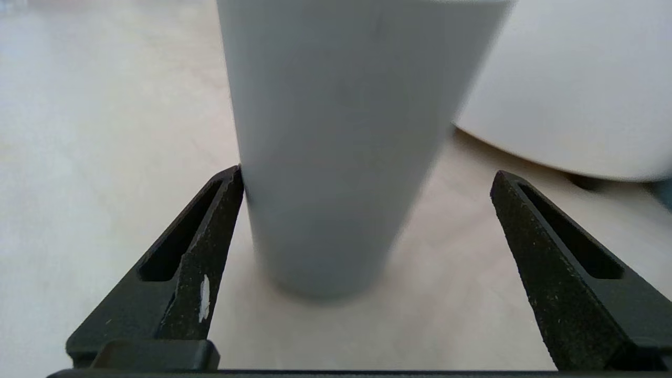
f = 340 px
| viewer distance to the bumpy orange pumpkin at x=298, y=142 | No bumpy orange pumpkin visible. |
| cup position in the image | x=336, y=147 |
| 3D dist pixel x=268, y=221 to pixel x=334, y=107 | 58 mm. |
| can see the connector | No. |
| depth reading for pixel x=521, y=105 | 220 mm. |
